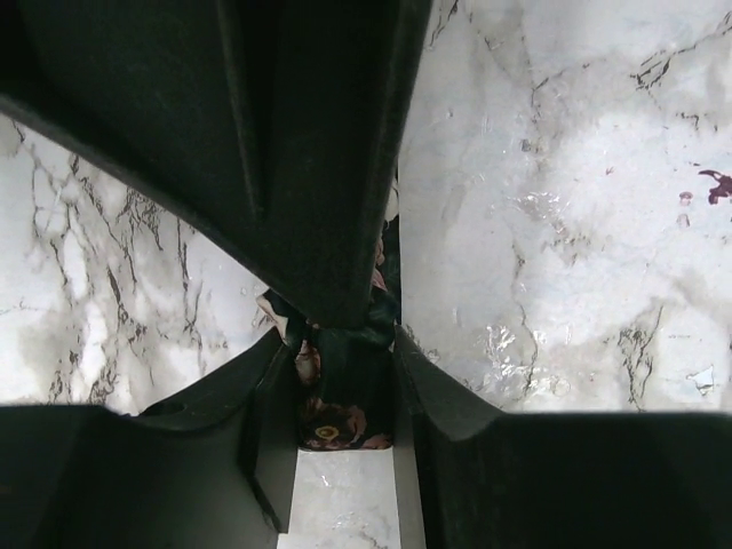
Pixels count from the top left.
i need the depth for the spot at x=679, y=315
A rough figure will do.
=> ~155 mm
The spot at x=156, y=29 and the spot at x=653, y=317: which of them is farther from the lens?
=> the spot at x=653, y=317
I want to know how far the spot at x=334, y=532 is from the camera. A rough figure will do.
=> ~171 mm
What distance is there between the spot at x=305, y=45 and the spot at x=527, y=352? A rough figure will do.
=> ~130 mm
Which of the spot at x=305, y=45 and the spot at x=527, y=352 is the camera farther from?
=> the spot at x=527, y=352
